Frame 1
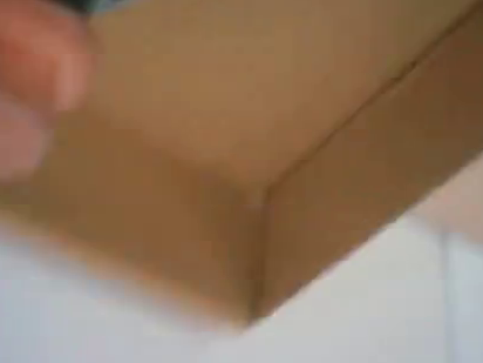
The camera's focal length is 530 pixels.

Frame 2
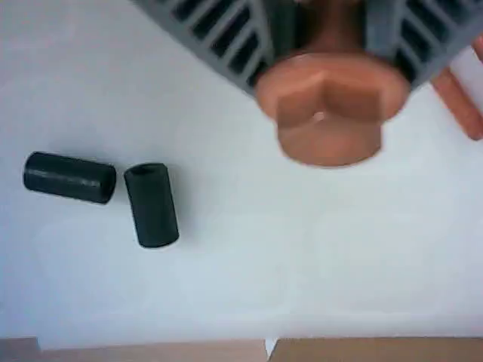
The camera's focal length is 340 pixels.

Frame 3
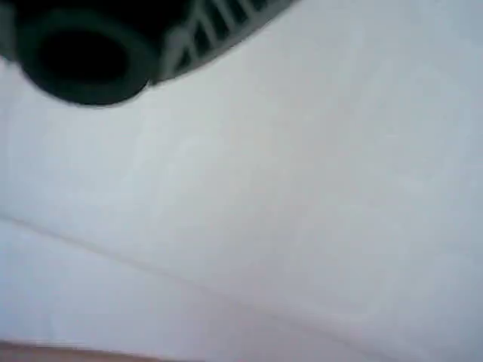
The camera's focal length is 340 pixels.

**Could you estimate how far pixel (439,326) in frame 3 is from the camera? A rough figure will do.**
0.30 m

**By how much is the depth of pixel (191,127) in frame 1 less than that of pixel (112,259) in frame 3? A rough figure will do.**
0.08 m

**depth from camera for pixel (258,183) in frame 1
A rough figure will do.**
0.28 m

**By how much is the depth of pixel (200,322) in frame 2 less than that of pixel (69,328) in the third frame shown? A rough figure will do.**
0.08 m

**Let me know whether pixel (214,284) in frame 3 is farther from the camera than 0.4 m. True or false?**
false

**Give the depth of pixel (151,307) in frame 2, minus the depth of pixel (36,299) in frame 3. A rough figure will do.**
-0.09 m

